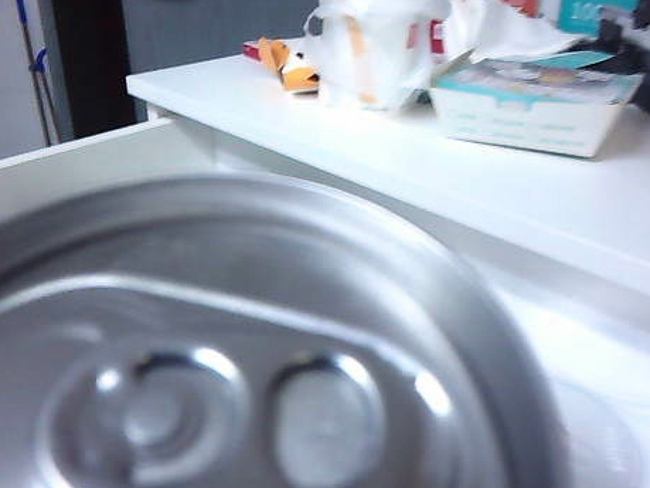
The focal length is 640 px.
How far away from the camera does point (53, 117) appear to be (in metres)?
2.25

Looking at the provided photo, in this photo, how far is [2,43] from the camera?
2.06m

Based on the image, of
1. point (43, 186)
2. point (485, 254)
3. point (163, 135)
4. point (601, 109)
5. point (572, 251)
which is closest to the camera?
point (572, 251)

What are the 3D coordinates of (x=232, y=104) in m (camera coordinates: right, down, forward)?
(-0.084, -0.127, 0.578)

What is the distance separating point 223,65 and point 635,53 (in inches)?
16.43

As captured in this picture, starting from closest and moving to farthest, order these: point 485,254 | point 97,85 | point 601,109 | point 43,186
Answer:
point 601,109, point 485,254, point 43,186, point 97,85

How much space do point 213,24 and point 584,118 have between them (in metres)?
1.10

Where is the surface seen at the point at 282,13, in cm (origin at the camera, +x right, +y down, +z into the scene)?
(-8.6, -46.6, 128.2)

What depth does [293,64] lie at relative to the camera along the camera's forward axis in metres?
0.56

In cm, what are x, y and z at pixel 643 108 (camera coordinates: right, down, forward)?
(27.2, -11.6, 55.4)

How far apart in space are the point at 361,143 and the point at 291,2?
88.5 cm

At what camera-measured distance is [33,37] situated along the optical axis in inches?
83.53

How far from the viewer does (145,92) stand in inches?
25.27

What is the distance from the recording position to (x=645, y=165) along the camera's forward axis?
44.7cm

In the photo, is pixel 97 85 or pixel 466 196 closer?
pixel 466 196

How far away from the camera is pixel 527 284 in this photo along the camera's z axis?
18.73 inches

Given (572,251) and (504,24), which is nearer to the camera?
(572,251)

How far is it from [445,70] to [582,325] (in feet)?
0.72

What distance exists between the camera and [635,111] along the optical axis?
0.55 metres

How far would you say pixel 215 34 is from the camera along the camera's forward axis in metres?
1.38

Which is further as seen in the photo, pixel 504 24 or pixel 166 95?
pixel 504 24

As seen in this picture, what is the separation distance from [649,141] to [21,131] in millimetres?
2178

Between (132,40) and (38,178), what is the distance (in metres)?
1.04
